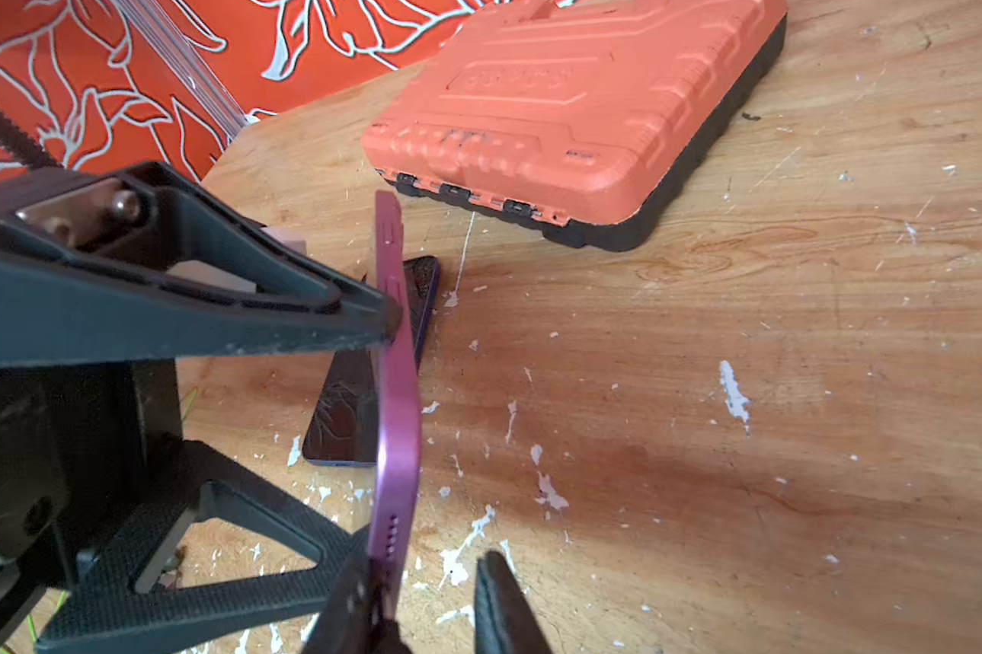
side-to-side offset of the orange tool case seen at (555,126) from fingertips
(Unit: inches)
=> Right 3.0 inches
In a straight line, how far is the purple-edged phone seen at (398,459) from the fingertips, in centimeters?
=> 2.2 centimeters
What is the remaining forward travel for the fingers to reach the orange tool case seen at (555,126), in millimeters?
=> 255 millimeters
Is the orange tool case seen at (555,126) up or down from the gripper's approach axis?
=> Up
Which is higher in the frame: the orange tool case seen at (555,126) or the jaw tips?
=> The orange tool case seen at (555,126)
